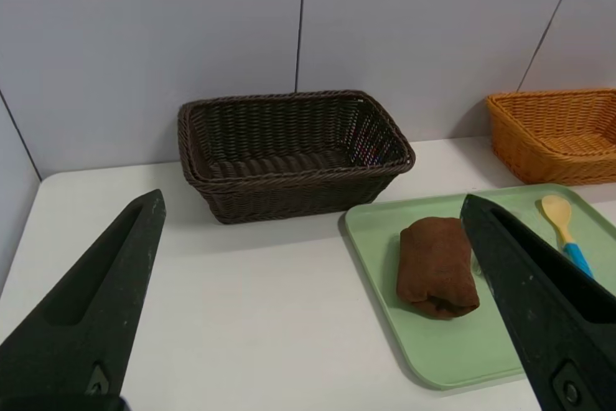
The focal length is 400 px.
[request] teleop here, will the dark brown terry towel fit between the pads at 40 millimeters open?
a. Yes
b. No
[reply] b.
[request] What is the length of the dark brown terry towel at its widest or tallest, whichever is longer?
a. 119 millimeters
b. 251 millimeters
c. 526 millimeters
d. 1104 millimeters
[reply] a.
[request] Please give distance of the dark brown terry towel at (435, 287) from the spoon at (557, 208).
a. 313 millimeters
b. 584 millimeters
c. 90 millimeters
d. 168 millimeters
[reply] a.
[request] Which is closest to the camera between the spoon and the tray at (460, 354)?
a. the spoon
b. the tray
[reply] b.
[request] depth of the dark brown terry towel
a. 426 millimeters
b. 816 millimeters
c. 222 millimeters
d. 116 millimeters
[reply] a.
